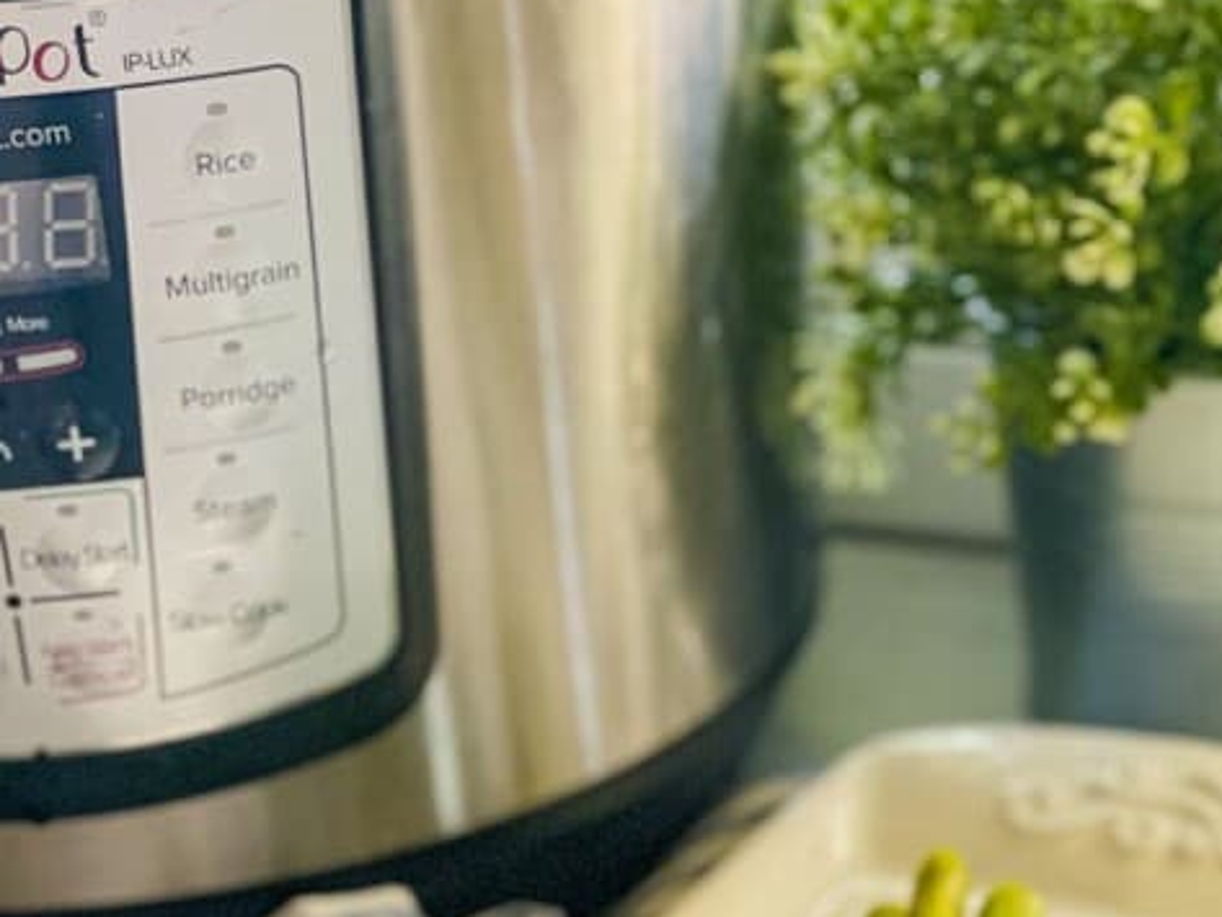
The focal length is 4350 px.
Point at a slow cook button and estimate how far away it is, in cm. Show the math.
Pixel: (231, 631)
Edges: (166, 649), (303, 610)
Span in the image = √((303 − 166)² + (649 − 610)²) = 142 px
True span ≈ 2.7 cm
Distance from the camera = focal length × true span / span in the image = 4350 × 2.7 / 142 = 82.7 cm
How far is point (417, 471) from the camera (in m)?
0.84
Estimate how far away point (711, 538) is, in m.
0.92
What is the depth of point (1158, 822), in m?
0.93
